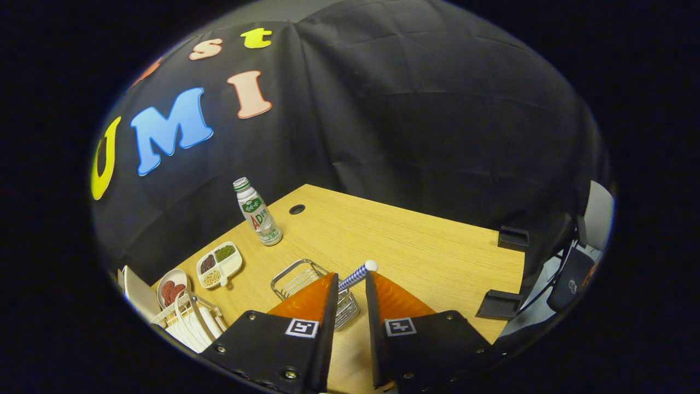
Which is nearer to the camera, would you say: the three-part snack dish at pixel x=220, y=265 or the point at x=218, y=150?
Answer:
the three-part snack dish at pixel x=220, y=265
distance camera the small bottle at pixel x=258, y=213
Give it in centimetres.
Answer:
36.6 centimetres
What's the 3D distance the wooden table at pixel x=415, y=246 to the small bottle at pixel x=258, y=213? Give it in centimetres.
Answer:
35.5 centimetres
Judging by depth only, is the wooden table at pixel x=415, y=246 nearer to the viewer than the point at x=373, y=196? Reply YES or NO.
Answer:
YES
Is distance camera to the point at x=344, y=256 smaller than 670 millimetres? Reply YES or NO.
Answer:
YES
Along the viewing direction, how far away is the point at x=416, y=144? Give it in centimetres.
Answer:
62.9 centimetres
